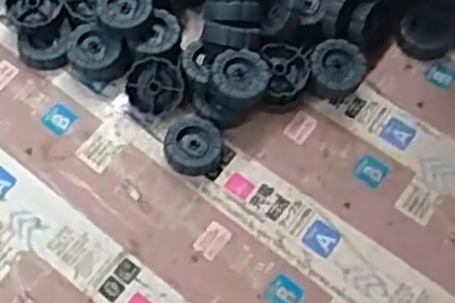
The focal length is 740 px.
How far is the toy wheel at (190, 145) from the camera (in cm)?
48.9
